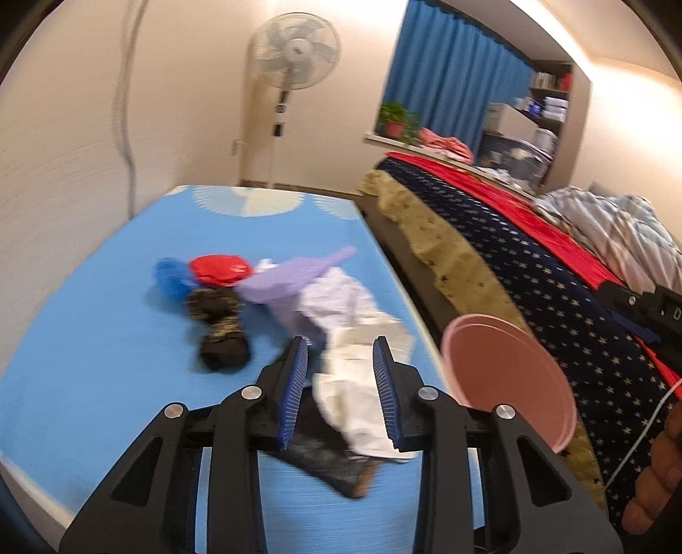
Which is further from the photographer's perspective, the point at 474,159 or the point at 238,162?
the point at 474,159

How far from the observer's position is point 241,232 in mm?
419

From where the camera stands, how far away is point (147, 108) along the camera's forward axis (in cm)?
30.1

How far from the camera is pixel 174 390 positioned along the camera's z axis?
17.0 cm

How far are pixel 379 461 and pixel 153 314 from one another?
25.8 cm

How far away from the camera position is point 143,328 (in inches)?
8.16

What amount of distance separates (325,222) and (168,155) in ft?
1.34

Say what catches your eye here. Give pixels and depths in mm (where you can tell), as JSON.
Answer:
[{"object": "blue crumpled bag", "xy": [170, 277], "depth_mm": 225}, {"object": "pink bin", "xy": [507, 375], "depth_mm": 371}, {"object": "red wrapper", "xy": [219, 268], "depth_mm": 269}, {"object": "lilac bag", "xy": [290, 279], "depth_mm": 251}, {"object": "blue table", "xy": [85, 362]}]

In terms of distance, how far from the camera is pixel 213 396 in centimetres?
17.8

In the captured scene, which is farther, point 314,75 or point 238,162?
point 238,162

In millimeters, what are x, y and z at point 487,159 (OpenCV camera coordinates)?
(1435, -1174, 2105)

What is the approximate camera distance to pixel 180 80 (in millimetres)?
377

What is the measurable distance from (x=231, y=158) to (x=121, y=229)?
0.99 meters

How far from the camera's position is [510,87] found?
70.77 inches

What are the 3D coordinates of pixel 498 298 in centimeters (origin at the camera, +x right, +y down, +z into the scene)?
(30.8, 3.9, 44.8)

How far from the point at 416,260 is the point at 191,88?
2.646ft

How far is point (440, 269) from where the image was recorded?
63.4cm

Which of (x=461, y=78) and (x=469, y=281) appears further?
(x=461, y=78)
